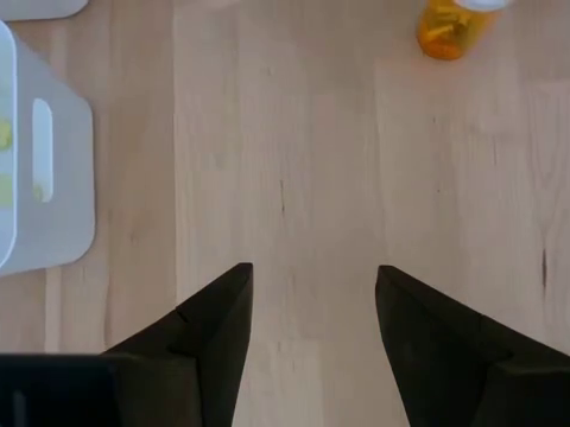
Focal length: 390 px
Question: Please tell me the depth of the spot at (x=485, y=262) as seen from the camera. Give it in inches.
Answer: Approximately 9.7in.

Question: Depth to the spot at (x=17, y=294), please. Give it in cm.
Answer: The camera is 26.3cm from the spot at (x=17, y=294).

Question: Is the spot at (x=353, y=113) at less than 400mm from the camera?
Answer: Yes.

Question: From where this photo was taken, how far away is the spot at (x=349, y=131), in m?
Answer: 0.261m from the camera.

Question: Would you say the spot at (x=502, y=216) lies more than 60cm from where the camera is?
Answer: No.

